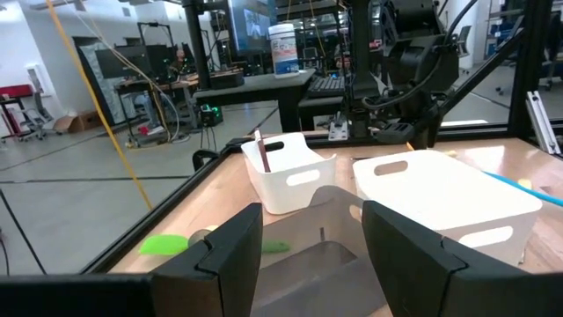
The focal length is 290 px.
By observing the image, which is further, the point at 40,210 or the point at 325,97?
the point at 40,210

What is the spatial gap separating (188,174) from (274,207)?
282.9 centimetres

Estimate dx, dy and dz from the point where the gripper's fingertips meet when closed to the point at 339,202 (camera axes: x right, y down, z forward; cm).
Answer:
(6.0, 3.3, 25.4)

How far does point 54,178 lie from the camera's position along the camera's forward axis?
3606 mm

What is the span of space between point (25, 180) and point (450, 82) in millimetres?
4852

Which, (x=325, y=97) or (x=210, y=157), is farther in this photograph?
(x=325, y=97)

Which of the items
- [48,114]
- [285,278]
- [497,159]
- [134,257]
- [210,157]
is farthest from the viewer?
[48,114]

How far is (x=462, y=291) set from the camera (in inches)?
2.11

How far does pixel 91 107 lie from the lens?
5797 millimetres

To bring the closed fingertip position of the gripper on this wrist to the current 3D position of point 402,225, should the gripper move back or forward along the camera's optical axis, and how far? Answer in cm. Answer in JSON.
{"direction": "back", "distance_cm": 2.9}

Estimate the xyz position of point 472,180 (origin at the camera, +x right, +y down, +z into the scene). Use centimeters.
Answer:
(24.4, 2.4, 36.4)

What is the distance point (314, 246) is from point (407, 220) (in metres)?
0.319

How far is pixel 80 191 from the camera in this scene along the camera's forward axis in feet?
10.066

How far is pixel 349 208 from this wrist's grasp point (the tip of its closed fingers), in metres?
0.253

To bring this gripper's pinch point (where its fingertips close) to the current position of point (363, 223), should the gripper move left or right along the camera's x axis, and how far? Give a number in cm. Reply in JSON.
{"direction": "right", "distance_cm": 1.9}

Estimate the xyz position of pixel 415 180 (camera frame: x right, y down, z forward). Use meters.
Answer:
(0.202, 0.029, 0.436)

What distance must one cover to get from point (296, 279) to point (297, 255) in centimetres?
4.3

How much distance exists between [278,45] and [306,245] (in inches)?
38.93

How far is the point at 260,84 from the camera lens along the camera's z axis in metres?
1.178

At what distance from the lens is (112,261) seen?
40.5 centimetres

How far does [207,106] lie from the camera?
124.1cm

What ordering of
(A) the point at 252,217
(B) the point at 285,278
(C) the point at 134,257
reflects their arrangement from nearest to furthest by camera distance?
(A) the point at 252,217 → (B) the point at 285,278 → (C) the point at 134,257

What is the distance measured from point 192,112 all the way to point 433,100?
15.719ft

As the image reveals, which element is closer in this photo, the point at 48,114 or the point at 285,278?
the point at 285,278

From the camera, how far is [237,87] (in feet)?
3.804

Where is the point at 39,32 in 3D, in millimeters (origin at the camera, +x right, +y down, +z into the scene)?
(-4216, -2222, 4861)

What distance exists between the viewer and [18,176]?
3819mm
